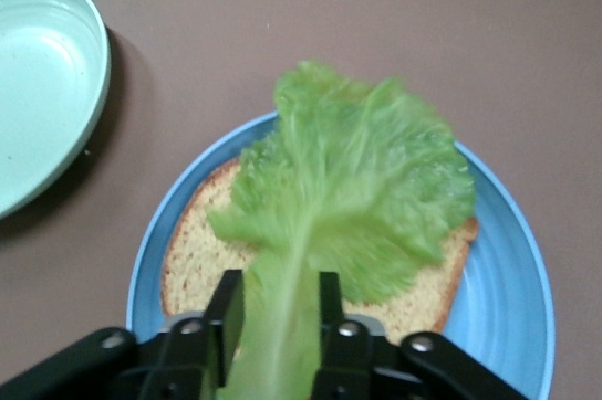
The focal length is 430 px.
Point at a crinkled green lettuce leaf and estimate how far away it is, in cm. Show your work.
Pixel: (352, 175)
Edges: (222, 194), (401, 292)
Size in the image = sqrt((401 - 222)**2 + (292 - 194)**2) = 204 px
Physical size ~ 9.9 cm
Distance = focal length * physical size / size in the image = 430 * 9.9 / 204 = 20.9 cm
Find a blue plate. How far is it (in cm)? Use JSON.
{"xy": [507, 252], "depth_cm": 19.7}
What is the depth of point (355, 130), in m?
0.207
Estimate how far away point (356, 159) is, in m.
0.200
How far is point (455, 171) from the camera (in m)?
0.203
